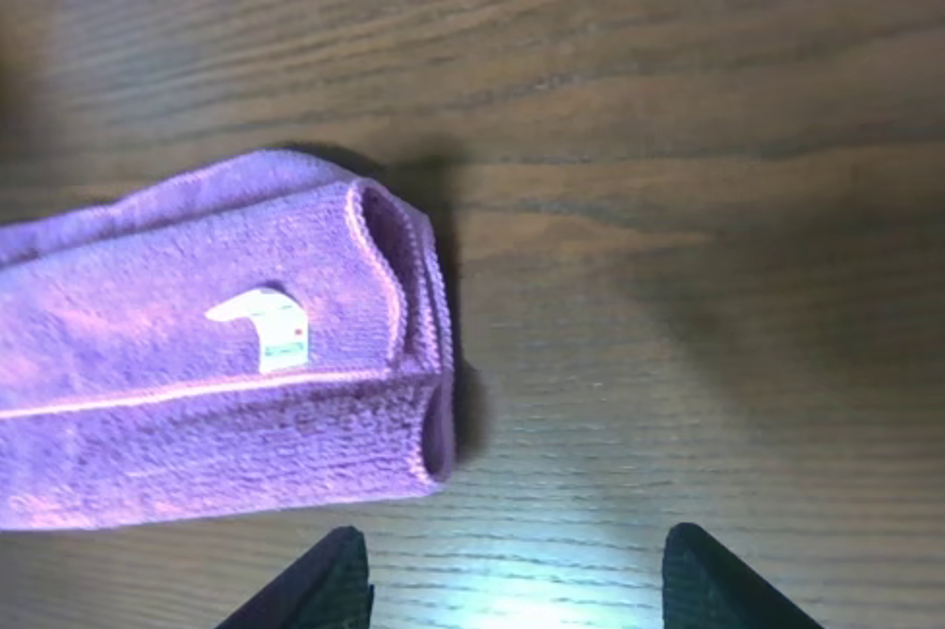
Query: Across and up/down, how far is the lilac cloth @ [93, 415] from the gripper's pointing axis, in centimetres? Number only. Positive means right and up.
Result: [-15.2, -4.6]
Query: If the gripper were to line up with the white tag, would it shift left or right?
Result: left
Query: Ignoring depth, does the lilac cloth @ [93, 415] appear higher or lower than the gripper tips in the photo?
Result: higher
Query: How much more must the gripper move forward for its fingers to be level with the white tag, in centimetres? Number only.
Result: 11.3
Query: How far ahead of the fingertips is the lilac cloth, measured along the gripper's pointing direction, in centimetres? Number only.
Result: 12.3
